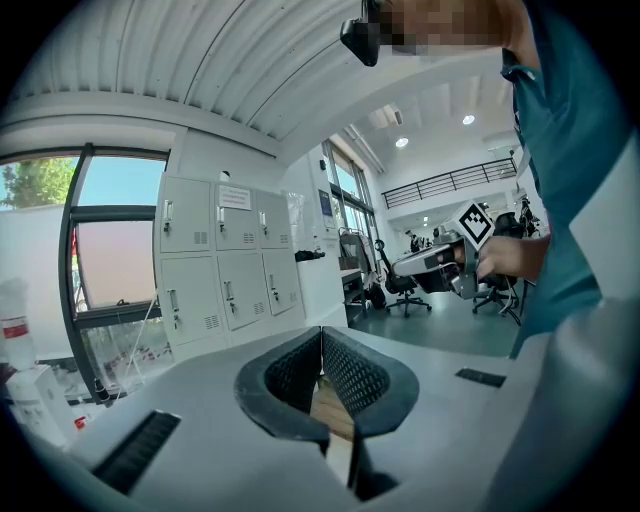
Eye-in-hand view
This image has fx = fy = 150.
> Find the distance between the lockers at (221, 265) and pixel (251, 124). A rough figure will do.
1.9 m.
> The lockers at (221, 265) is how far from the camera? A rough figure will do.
0.8 m.
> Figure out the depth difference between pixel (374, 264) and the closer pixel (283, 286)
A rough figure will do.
2.0 m.
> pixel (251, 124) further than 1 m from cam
Yep.
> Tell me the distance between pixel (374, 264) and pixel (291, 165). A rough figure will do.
2.5 m.
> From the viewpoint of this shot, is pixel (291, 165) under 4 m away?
Yep.
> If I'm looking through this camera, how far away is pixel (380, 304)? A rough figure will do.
2.6 m.
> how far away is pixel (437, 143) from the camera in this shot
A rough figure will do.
4.4 m.
